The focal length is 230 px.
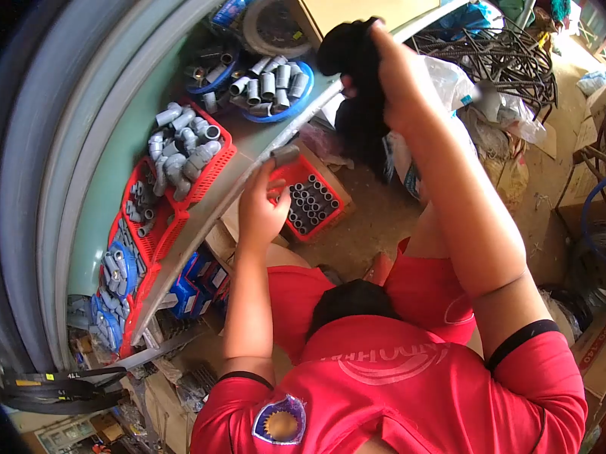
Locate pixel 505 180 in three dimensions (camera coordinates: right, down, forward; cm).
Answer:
(91.6, -22.4, 74.7)

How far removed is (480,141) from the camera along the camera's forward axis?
78.0 cm

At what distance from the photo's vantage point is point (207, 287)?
0.97m

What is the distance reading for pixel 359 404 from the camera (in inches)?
6.72

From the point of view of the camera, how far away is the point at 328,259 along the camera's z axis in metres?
1.11

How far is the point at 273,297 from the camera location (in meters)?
0.50

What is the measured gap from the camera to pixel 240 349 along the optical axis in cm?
35.8

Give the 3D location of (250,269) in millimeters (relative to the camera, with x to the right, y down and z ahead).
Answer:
(-90, 72, 384)

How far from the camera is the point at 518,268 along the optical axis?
0.640 ft

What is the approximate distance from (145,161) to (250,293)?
522 mm

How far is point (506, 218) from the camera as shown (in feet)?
0.64

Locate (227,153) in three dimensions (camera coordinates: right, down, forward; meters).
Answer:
(-0.166, -0.162, 0.477)

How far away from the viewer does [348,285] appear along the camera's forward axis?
0.47 metres

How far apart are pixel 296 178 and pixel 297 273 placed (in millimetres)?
428
